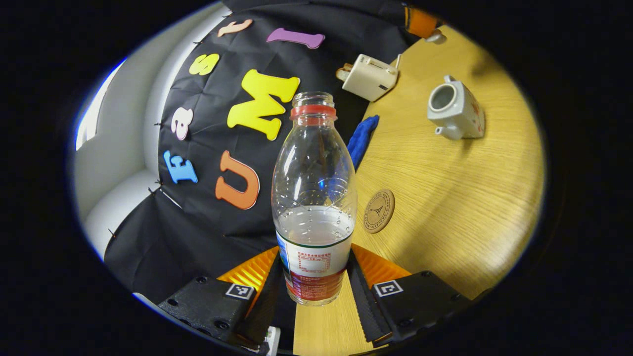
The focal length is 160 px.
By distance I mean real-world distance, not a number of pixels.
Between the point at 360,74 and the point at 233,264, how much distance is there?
1.057 metres

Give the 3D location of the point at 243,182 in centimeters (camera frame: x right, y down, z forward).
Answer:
(-34.2, 1.5, 68.0)

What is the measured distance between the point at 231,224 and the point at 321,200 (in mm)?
831

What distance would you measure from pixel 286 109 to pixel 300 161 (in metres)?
0.588

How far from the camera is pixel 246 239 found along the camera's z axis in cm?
73.8

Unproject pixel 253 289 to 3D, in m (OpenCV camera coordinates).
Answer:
(-0.035, 0.070, 0.063)

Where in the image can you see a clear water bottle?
[313,198]

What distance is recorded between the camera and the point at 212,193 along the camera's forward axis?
0.725 m

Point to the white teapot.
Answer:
(455,111)

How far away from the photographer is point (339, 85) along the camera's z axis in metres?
0.537

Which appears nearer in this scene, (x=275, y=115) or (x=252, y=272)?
(x=252, y=272)

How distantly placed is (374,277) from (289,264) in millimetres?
61

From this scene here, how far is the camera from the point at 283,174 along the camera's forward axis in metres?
0.092

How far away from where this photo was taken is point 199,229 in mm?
692

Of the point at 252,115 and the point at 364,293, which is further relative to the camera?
the point at 252,115

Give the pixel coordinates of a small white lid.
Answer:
(436, 36)

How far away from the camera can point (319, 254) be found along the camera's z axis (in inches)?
3.52

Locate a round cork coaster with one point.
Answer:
(379, 211)

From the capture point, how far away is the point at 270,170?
0.648 m

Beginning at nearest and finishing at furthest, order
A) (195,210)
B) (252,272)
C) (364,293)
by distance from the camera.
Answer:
(364,293), (252,272), (195,210)

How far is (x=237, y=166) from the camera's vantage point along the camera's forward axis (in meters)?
0.664
